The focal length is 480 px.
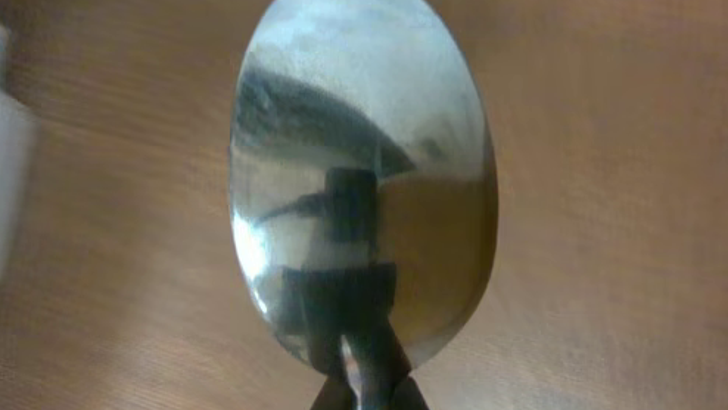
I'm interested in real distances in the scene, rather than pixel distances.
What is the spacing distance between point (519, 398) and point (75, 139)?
0.671ft

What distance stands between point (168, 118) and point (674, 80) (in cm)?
18.9

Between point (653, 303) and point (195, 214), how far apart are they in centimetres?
17.6

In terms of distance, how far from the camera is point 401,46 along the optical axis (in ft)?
0.251

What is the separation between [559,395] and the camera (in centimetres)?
17.3

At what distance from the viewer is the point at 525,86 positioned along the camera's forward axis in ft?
0.570

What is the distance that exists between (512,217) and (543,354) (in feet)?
0.171

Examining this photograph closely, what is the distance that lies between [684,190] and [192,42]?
19.2 centimetres

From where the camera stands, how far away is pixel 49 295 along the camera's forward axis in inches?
7.91

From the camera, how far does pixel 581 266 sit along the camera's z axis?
0.564 feet

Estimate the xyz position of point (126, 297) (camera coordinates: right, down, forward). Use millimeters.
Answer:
(-98, 38, 196)

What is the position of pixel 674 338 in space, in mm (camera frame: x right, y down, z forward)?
(111, 48, 168)

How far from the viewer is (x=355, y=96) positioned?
7.6 cm

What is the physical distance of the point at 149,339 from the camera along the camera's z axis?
19.5cm

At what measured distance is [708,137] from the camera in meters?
0.166

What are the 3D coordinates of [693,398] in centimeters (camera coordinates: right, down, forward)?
(11.8, 7.0, 16.7)

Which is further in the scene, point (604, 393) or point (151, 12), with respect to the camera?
point (151, 12)

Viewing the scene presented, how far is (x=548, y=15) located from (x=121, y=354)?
213 millimetres

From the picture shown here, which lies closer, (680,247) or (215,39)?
(680,247)

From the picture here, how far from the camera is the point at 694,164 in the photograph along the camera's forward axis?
16.6 cm

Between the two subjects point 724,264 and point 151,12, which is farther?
point 151,12
